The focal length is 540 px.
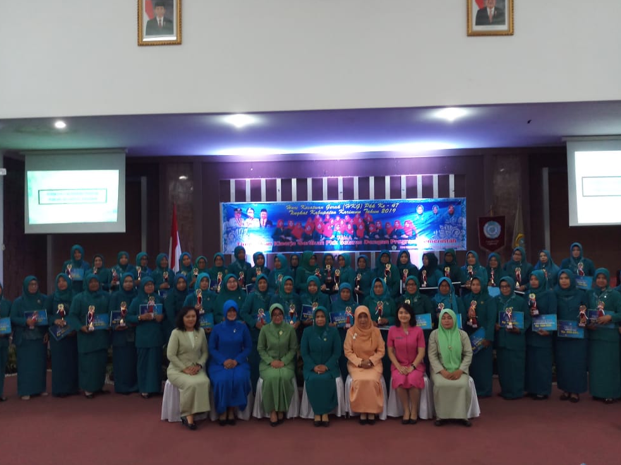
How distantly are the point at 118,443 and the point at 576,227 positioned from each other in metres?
8.55

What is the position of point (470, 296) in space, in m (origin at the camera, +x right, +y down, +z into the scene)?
(1.81, 0.72, 6.14)

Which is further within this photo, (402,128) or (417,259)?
(417,259)

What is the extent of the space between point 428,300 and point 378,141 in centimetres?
356

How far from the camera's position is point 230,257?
994cm

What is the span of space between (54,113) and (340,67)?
344cm

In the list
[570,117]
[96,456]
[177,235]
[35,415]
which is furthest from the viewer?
[177,235]

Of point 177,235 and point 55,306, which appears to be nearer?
point 55,306

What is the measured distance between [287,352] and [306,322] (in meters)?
0.63

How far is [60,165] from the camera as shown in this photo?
8755 mm

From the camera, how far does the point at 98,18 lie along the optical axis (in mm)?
6412

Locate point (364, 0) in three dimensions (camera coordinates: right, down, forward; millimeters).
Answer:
(624, -2663, 6241)

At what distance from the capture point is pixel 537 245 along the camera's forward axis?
9855 millimetres

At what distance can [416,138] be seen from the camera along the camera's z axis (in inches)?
341

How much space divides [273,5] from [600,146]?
5.50m

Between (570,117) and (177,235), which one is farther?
(177,235)

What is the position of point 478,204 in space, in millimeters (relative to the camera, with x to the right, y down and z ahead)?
(2965, -491, 9605)

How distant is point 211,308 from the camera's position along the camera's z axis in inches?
243

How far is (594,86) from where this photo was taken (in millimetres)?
6172

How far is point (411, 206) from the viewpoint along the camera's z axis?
9.59 meters

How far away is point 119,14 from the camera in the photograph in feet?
21.0

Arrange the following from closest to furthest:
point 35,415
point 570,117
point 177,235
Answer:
point 35,415 < point 570,117 < point 177,235

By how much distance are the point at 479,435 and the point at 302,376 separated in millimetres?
1964
